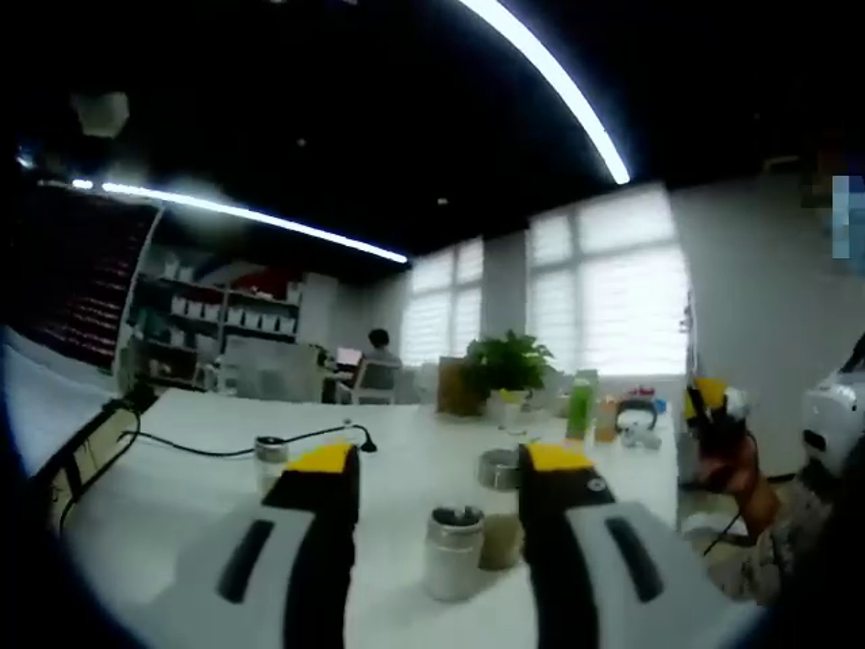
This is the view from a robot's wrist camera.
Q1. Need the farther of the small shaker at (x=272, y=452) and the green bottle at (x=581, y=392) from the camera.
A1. The green bottle.

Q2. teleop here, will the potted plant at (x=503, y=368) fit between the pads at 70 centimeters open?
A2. Yes.

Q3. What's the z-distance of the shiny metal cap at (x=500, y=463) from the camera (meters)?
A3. Roughly 0.231 meters.

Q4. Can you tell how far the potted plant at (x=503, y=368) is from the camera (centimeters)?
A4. Roughly 108.0 centimeters.

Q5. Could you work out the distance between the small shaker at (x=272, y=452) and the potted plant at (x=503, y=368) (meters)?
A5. Roughly 0.929 meters.

